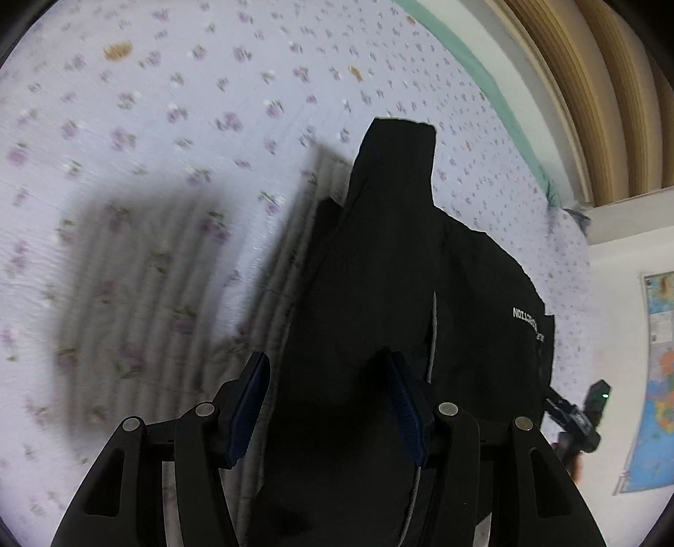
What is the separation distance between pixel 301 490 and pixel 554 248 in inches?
37.13

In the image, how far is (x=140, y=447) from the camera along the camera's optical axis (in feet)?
0.157

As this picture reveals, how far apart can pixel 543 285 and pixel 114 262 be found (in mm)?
854

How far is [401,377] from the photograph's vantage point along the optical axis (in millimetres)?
98

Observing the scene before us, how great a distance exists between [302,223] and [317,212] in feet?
0.041

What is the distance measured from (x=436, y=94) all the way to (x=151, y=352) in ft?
1.484

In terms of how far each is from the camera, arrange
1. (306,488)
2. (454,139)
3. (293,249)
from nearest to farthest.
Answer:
(306,488), (293,249), (454,139)

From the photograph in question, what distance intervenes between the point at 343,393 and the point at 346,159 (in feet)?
0.570

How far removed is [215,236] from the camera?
0.142 metres

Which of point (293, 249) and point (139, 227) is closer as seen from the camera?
point (139, 227)

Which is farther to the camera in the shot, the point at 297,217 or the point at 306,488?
the point at 297,217

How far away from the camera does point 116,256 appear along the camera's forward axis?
0.106 meters

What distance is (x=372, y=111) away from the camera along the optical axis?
229mm

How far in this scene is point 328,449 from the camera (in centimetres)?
10.5

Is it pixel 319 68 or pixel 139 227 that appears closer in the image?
pixel 139 227

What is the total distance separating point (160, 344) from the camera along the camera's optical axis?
115 millimetres

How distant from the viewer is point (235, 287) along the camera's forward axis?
0.481 ft

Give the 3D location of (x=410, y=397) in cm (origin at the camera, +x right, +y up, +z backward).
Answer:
(2.6, -4.4, -8.5)

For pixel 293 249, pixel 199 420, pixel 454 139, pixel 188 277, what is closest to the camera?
pixel 199 420

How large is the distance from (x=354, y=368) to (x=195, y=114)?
181 millimetres

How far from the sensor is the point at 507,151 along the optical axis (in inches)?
19.34

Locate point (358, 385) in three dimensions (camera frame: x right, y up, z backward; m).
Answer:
(0.010, -0.052, -0.116)

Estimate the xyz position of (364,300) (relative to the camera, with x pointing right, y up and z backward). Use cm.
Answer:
(1.3, -1.3, -12.7)
